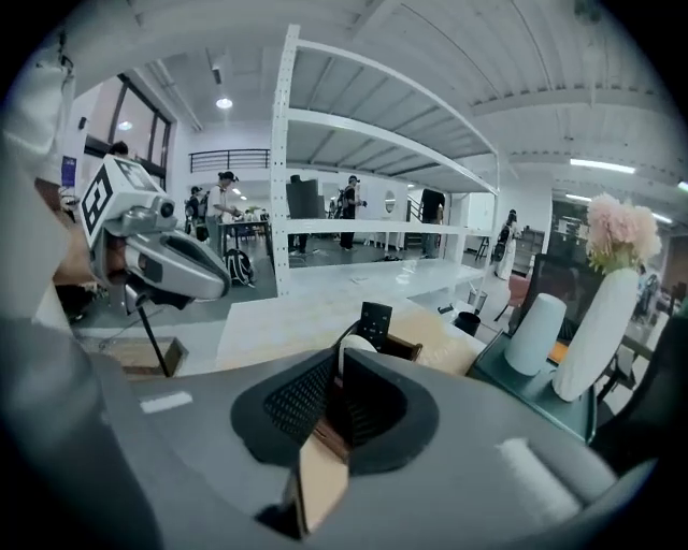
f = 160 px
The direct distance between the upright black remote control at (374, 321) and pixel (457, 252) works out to 209 cm.
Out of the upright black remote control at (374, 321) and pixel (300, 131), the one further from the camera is pixel (300, 131).
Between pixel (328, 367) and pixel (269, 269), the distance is 251 cm.
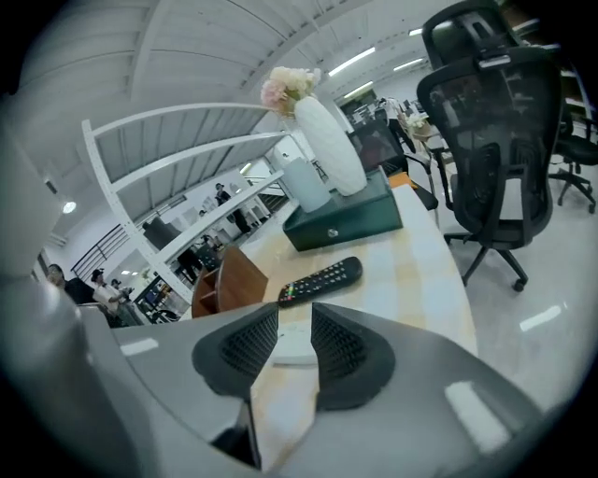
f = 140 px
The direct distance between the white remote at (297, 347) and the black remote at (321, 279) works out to 10 cm.
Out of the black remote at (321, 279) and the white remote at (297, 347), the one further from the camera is the black remote.
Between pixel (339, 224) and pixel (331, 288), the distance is 12 cm.
